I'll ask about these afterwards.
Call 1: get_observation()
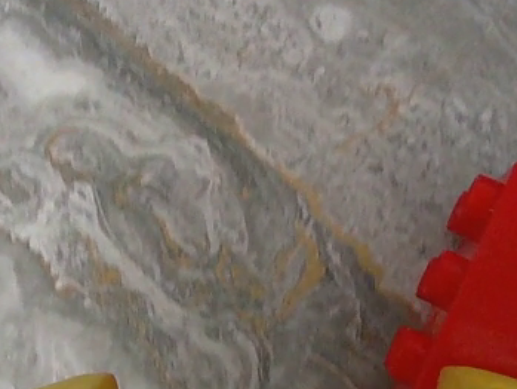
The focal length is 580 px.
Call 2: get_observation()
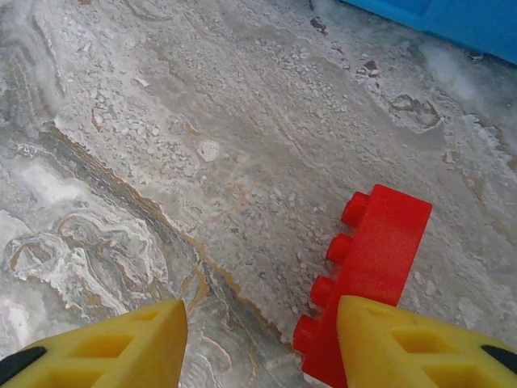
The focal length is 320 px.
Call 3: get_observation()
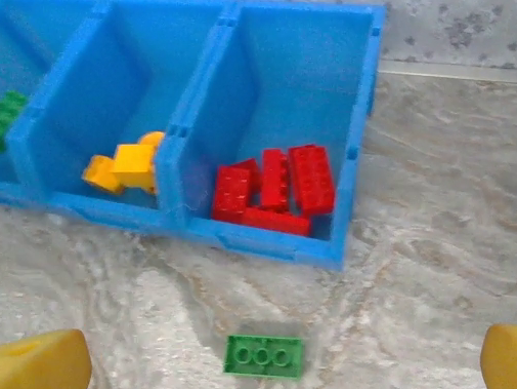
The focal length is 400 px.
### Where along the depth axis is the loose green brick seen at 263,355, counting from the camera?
334 mm

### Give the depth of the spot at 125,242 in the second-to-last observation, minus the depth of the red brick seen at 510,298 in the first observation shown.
45 mm

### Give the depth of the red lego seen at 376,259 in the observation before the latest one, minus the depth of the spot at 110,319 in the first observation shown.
-41 mm

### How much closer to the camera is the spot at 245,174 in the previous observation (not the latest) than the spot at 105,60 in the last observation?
310 mm

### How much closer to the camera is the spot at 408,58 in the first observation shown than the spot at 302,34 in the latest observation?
275 mm

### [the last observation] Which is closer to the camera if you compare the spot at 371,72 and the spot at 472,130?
the spot at 371,72

